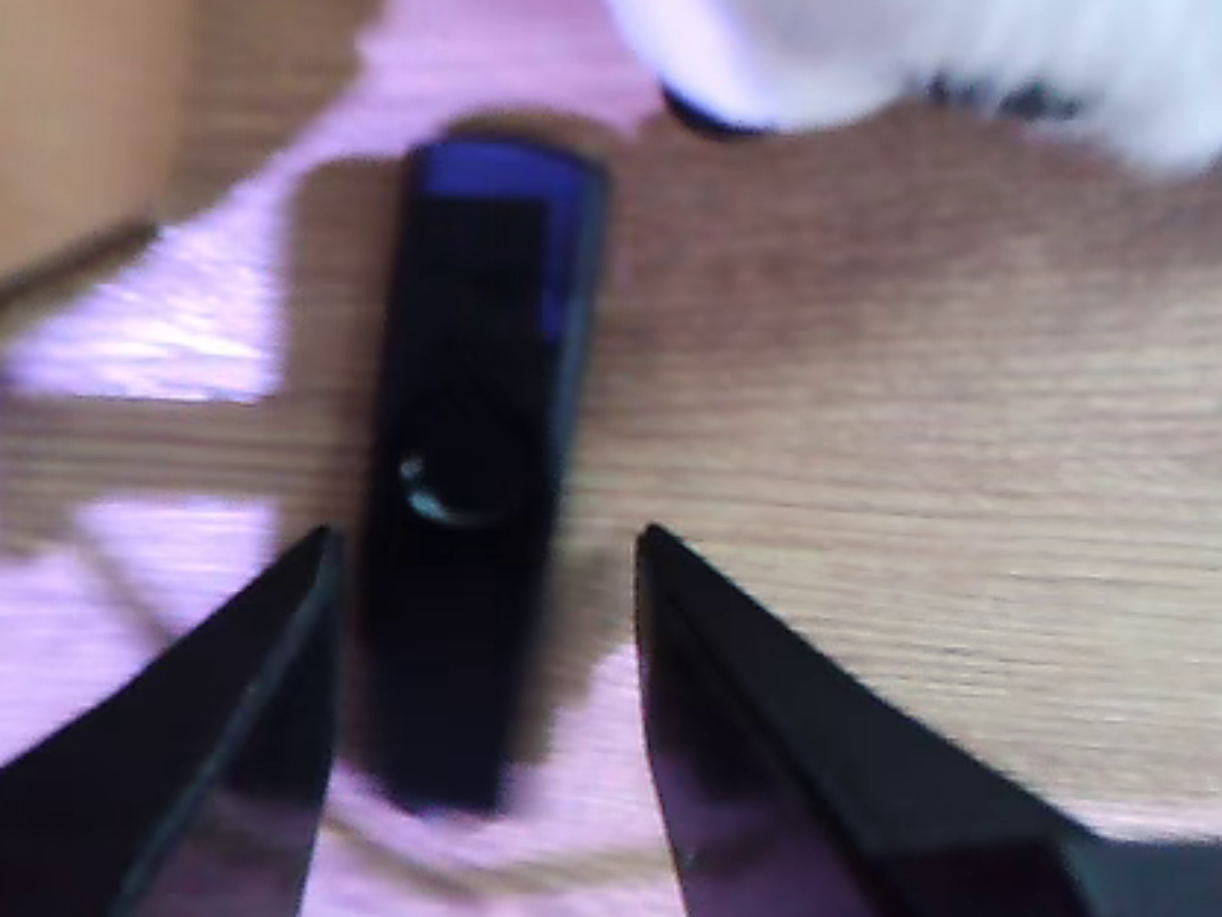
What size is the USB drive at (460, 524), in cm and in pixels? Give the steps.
Real size ~ 7.2 cm
Edge pixels: (423, 813), (511, 136)
Size in pixels = sqrt((511 - 423)**2 + (813 - 136)**2) = 683 px
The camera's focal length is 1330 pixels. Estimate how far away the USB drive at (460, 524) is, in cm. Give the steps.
Distance = focal length * real size / size in pixels = 1330 * 7.2 / 683 = 14.0 cm
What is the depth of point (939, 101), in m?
0.131
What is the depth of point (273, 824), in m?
0.102
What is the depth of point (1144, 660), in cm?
13.9
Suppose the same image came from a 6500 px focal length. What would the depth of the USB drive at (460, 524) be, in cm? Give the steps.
Distance = focal length * real size / size in pixels = 6500 * 7.2 / 683 = 68.5 cm
